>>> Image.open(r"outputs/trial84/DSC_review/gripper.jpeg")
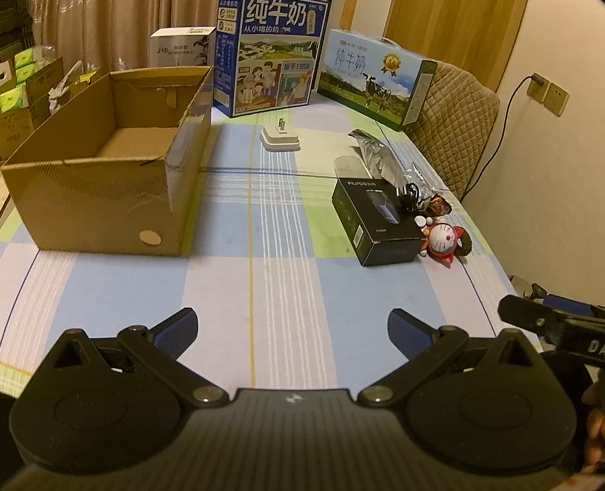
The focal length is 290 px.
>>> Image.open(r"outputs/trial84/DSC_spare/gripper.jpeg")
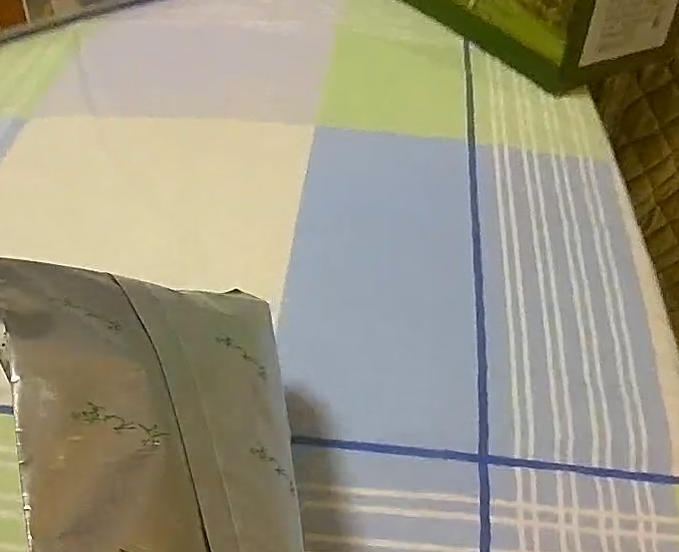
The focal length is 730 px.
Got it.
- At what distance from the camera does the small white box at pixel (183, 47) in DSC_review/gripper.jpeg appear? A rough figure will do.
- About 18 inches.
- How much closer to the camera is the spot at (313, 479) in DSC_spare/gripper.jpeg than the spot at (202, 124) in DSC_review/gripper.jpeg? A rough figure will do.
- 7 inches.
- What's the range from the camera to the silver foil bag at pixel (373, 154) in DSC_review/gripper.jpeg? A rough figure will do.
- About 19 inches.
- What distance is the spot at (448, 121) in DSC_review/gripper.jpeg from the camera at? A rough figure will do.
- About 32 inches.
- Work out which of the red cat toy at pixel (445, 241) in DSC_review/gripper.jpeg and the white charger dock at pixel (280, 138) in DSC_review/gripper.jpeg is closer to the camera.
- The red cat toy.
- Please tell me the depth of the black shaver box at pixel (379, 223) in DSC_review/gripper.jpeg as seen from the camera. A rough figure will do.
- About 13 inches.
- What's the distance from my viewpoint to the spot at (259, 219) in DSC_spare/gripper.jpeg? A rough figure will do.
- About 12 inches.
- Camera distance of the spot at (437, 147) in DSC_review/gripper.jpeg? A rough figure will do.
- About 35 inches.
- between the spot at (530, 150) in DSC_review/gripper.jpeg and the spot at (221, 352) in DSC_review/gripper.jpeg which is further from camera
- The spot at (530, 150) in DSC_review/gripper.jpeg.
